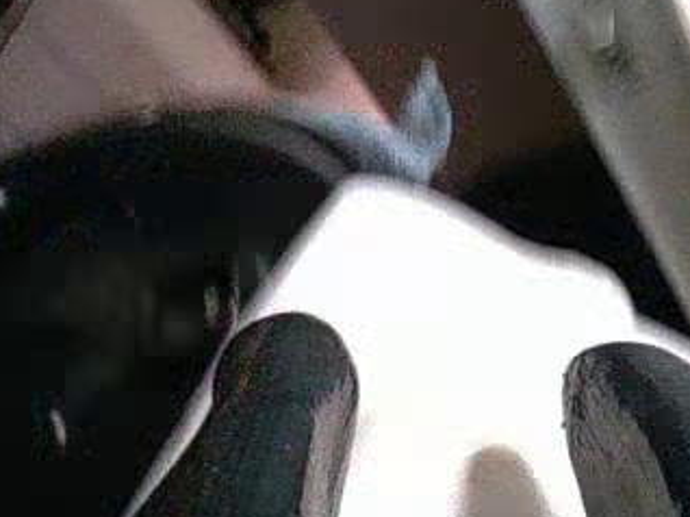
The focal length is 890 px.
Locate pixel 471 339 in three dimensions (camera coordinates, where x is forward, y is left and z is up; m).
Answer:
(0.139, -0.020, -0.013)

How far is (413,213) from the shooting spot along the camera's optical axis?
164 millimetres

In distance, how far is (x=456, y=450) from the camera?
0.392 feet

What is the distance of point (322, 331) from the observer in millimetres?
97

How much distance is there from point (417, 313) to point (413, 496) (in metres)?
0.036

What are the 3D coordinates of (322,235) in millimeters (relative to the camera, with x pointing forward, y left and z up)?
(158, 4, 4)

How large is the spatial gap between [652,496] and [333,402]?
3.1 centimetres

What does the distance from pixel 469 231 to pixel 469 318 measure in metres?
0.026

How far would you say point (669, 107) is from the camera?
297 mm

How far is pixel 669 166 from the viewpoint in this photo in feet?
1.031

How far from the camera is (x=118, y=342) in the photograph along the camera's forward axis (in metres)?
0.221

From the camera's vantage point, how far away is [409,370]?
13.0cm

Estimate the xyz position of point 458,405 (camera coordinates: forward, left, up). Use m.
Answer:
(0.126, -0.016, -0.021)

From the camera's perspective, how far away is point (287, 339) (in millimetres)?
93

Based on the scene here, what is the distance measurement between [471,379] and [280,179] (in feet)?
0.268

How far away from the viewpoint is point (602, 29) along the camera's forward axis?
10.96 inches
